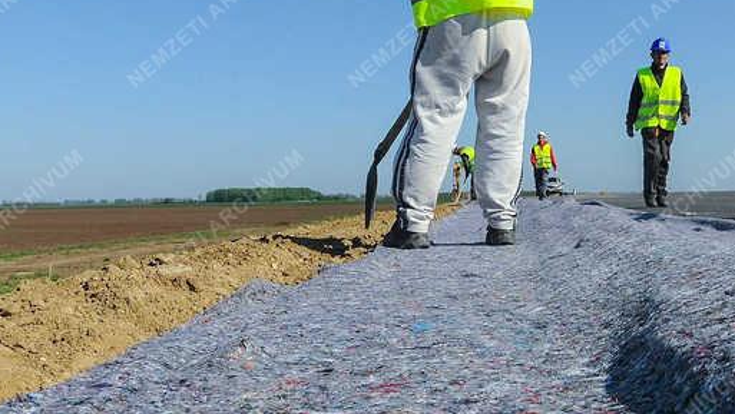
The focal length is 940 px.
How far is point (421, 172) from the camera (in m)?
4.047
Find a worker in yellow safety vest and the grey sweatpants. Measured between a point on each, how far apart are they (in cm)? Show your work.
Worker in yellow safety vest: at (467, 22), depth ≈ 386.9 cm
Grey sweatpants: at (444, 109), depth ≈ 400.4 cm
Gap across the image ≈ 35.8 cm
Depth gap = 400.4 - 386.9 = 13.5 cm
Straight-line distance = sqrt(gap across the image^2 + depth gap^2) = sqrt(35.8^2 + 13.5^2) = 38.3 cm
